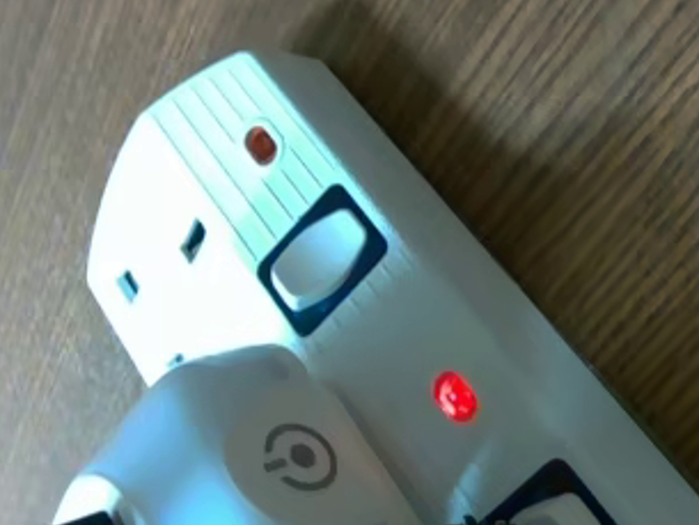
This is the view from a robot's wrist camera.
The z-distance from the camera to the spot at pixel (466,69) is 4.8 inches.
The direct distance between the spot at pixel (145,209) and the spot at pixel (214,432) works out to 2.6 inches.
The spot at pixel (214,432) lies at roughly 3.6 inches from the camera.
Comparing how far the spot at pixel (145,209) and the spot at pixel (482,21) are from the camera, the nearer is the spot at pixel (482,21).
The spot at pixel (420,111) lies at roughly 5.1 inches from the camera.
